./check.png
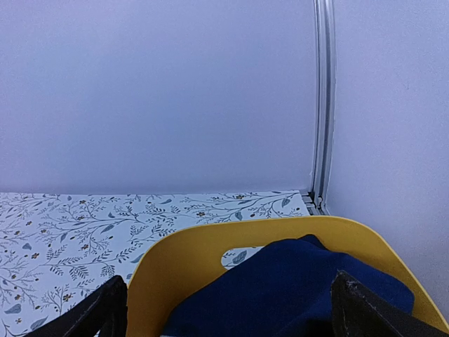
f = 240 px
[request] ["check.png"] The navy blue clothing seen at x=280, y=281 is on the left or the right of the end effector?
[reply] right
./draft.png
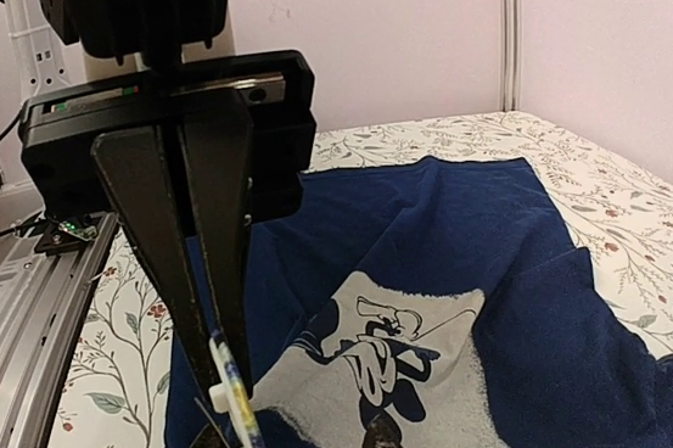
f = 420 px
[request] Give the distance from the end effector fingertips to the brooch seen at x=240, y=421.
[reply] approximately 22 millimetres
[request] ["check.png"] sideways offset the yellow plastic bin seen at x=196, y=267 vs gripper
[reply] left by 29 millimetres
